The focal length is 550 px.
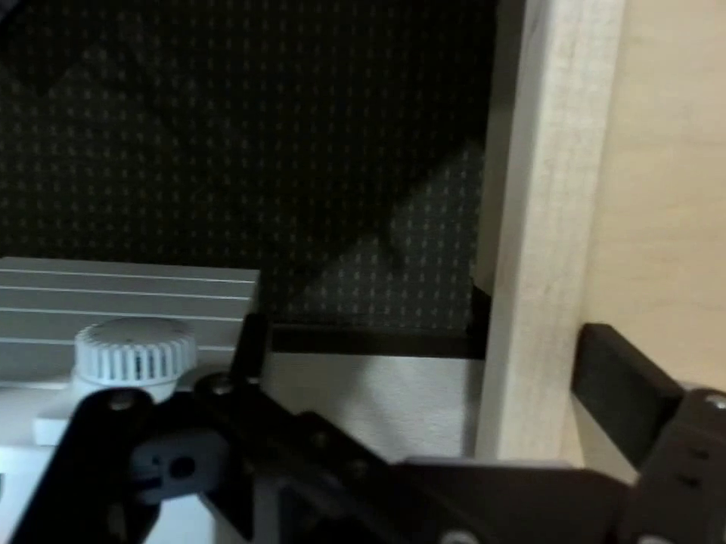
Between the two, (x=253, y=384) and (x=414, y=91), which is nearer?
(x=253, y=384)

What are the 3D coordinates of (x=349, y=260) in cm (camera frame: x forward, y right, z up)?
(87.8, -2.2, 1.9)

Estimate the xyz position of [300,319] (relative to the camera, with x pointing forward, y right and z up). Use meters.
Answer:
(0.890, -0.101, -0.076)

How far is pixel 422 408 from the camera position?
35.80 inches

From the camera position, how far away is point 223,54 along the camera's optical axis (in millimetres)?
794

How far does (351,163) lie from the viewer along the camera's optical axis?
84.6 cm

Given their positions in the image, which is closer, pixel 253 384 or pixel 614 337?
pixel 253 384

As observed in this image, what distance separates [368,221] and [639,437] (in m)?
0.744

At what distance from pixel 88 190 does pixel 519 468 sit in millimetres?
851

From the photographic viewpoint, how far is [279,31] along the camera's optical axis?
79.7 centimetres

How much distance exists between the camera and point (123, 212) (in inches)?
32.41

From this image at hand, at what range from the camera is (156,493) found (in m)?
0.111

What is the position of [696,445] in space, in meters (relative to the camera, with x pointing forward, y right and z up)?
(0.100, 0.057, -0.030)

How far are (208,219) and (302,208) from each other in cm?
14.6

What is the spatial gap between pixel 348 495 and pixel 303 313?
81.4 centimetres

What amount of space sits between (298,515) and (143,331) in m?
0.242

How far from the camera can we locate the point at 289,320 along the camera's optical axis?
2.914 ft

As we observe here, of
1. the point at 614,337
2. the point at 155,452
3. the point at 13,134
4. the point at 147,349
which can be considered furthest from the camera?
the point at 13,134

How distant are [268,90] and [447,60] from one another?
268 mm

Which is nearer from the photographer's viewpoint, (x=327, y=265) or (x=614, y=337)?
(x=614, y=337)

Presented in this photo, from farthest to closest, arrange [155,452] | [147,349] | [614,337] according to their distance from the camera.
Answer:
[147,349], [614,337], [155,452]

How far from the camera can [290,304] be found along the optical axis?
881 millimetres

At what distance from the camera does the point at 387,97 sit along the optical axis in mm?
833
